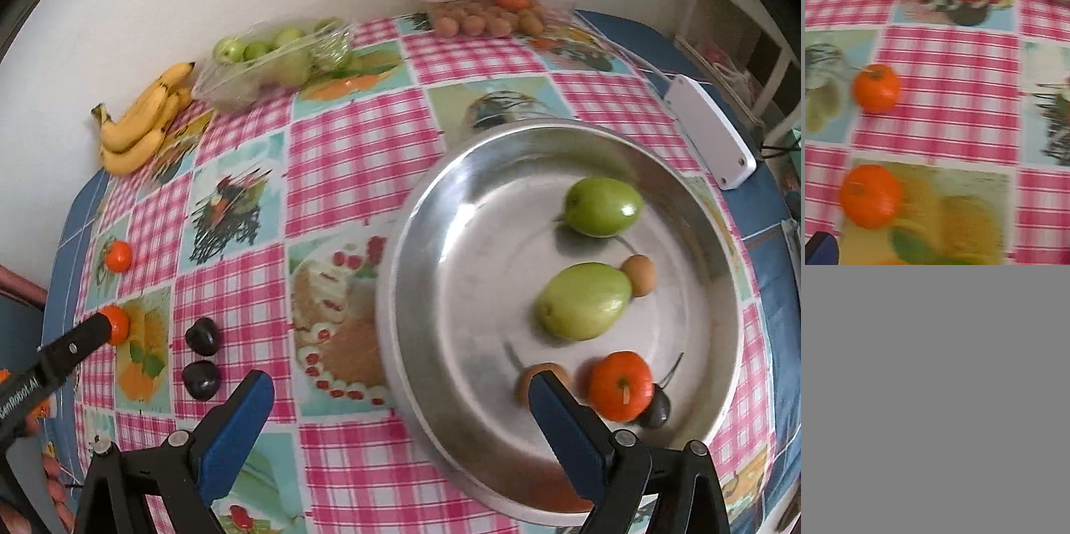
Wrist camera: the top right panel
Operator: Please report the distance between the lens and the spot at pixel 915,143. Give it in millimetres.
Robot: 210
Operator: Does the spot at pixel 939,88 or the spot at pixel 954,207 sit farther from the camera?
Robot: spot at pixel 939,88
Operator: Does the gap between the lens and the spot at pixel 834,190 exceed 280 millimeters? (Y/N)
Robot: N
Operator: what is distance of the spot at pixel 961,37 to the camera
Give it in millimetres.
Robot: 250
Operator: What's the length of the vector from the spot at pixel 992,157 to the spot at pixel 928,224 in millimetres?
Robot: 63
Operator: Taking depth into account, what's the distance between the spot at pixel 939,88 and the spot at pixel 915,143 in millimetres?
Robot: 49
Operator: Determine the distance from the spot at pixel 961,37 to the spot at pixel 834,190. Give it in millimetres.
Robot: 163
Operator: How far away does the spot at pixel 992,157 sit from the point where this was shot in millimetres?
Robot: 203
